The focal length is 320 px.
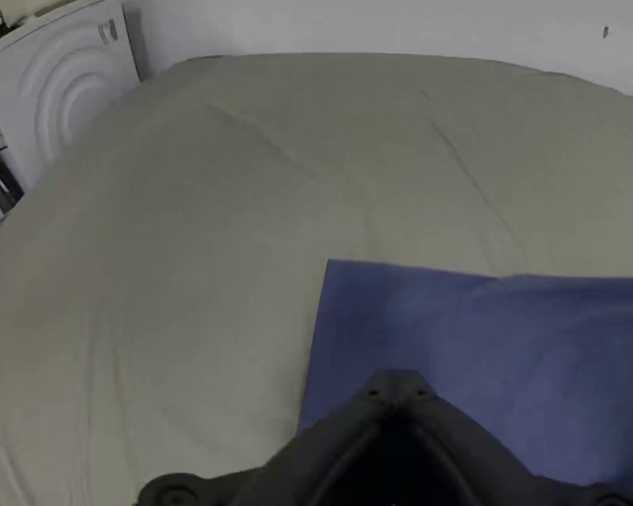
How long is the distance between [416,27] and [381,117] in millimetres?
570

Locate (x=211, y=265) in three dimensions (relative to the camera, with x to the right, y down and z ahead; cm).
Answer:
(-9.7, 1.2, 28.8)

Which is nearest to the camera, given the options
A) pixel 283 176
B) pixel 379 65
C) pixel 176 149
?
pixel 283 176

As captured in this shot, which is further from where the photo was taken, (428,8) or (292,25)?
(292,25)

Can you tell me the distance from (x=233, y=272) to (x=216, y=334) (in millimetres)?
60

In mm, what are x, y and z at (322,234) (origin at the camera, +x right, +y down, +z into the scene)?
(5, -17, 294)

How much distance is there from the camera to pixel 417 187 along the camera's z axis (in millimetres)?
321

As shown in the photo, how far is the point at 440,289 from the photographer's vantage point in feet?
0.751

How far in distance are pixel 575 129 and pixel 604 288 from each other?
37.7 centimetres

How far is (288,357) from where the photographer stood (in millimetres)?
221

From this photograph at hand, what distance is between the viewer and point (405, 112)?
449 millimetres

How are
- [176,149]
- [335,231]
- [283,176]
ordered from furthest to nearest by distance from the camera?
[176,149], [283,176], [335,231]

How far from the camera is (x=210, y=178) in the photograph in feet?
1.252

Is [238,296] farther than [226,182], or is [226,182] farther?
[226,182]

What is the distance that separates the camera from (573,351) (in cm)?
17.1

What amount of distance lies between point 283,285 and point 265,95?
0.441 metres

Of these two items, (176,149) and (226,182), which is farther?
(176,149)

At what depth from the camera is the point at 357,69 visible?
2.081 ft

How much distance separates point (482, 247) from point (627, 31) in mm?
1081

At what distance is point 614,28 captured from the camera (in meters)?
0.495

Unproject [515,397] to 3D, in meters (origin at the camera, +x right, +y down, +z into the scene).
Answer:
(0.124, 0.099, 0.166)

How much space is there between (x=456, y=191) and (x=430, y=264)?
0.357 feet

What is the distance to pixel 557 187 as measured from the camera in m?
0.298
